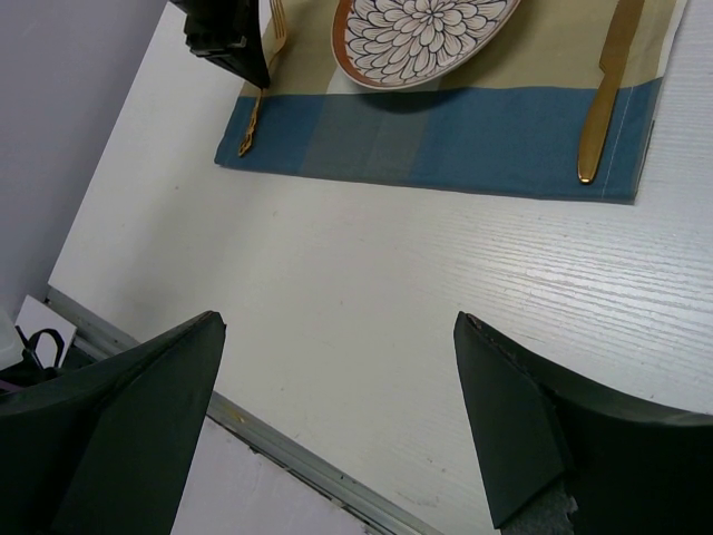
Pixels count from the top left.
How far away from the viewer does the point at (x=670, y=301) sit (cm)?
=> The estimated depth of the point at (x=670, y=301) from the camera is 28.1 cm.
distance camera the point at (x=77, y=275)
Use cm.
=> The point at (x=77, y=275) sits 68.7 cm from the camera.
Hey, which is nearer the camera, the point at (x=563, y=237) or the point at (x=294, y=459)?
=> Of the point at (x=563, y=237) and the point at (x=294, y=459), the camera is closer to the point at (x=563, y=237).
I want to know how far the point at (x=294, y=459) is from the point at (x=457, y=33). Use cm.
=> Going straight from the point at (x=294, y=459) to the point at (x=457, y=33) covers 42.9 cm.
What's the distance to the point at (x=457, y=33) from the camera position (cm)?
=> The range from the camera to the point at (x=457, y=33) is 41.7 cm.
